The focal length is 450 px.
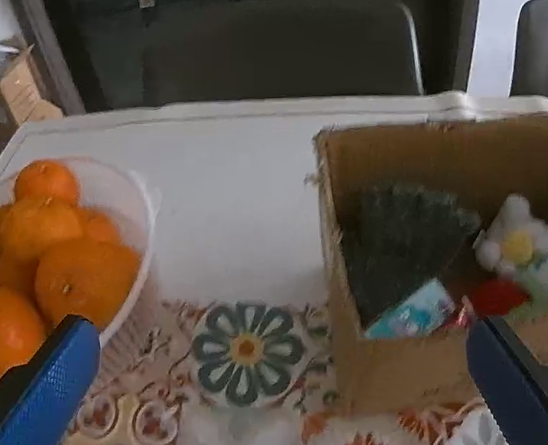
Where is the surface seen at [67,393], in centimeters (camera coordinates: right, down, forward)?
(-4.9, 4.1, 9.2)

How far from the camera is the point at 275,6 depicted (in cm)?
51.9

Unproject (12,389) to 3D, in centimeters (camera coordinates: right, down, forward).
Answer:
(-5.4, 3.6, 7.7)

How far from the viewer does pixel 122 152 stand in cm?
54.0

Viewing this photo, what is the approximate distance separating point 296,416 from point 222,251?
0.173 metres

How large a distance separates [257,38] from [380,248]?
35.0cm

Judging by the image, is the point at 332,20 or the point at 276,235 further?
the point at 332,20

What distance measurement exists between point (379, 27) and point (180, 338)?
1.405ft

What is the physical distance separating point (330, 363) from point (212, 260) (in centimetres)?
14.9

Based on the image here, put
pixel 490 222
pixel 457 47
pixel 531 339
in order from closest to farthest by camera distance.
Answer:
1. pixel 531 339
2. pixel 490 222
3. pixel 457 47

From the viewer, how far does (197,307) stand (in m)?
0.383

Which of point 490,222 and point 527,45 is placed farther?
point 527,45

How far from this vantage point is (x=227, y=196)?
46.9 centimetres

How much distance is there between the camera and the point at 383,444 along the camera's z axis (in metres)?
0.290

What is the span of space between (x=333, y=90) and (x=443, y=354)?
1.403ft

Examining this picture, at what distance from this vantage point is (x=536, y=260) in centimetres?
29.3

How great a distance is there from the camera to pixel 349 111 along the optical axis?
1.764 ft

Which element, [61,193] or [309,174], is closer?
[61,193]

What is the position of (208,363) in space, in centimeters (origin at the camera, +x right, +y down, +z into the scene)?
(-5.4, 11.5, 34.9)

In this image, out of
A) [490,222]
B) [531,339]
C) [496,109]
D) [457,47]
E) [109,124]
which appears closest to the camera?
[531,339]

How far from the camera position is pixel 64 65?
1533 millimetres

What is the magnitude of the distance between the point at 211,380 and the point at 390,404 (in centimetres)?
14.2

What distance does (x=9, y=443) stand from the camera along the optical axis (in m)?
0.066
